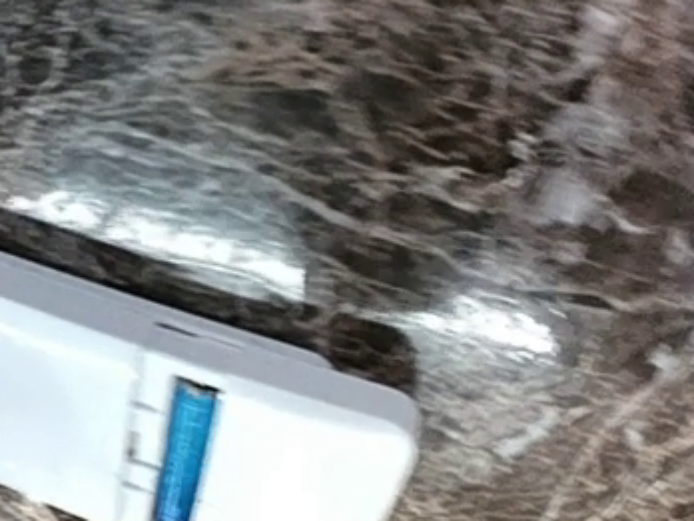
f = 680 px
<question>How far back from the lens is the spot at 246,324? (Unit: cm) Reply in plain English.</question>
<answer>Looking through the camera, the spot at 246,324 is about 12.9 cm away.</answer>
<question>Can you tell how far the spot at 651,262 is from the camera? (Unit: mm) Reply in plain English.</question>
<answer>The range from the camera to the spot at 651,262 is 114 mm.</answer>
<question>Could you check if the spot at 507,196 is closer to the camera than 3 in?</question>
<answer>No.</answer>
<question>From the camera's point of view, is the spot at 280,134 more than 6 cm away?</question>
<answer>Yes.</answer>
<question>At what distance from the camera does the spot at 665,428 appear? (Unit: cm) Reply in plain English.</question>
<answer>Seen from the camera, the spot at 665,428 lies at a depth of 12.9 cm.</answer>
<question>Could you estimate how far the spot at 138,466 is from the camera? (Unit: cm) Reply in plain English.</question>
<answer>From the lens, the spot at 138,466 is about 12.9 cm away.</answer>
